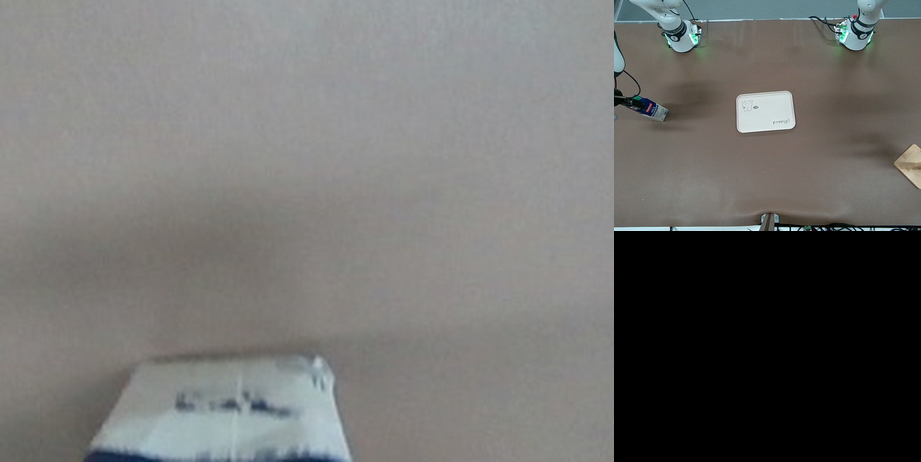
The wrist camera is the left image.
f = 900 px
Between the spot at pixel (322, 111) and the spot at pixel (212, 66), what's the distance?
A: 68 mm
B: 40 mm
Answer: B
I want to know how far the spot at pixel (96, 146) is from the spot at pixel (461, 83).
A: 246 mm
B: 66 mm
C: 127 mm
Answer: C
Estimate the real-world distance between the spot at pixel (596, 136) and the spot at pixel (105, 381).
A: 195 mm
B: 42 mm
C: 91 mm
D: 418 mm
Answer: A
What's the distance to the spot at pixel (43, 132) from the camera position?
A: 2375 mm
B: 615 mm
C: 313 mm
D: 1209 mm
Answer: C
Distance of the spot at pixel (105, 381) from the lens?
A: 1305 mm
B: 328 mm
C: 164 mm
D: 654 mm
Answer: B
What distance separates the spot at pixel (461, 83) from the camera?
A: 317 mm
B: 43 mm
C: 83 mm
D: 163 mm
Answer: A
I want to know how far the spot at pixel (96, 146) is from the camera.
A: 162 mm
B: 314 mm
C: 84 mm
Answer: B
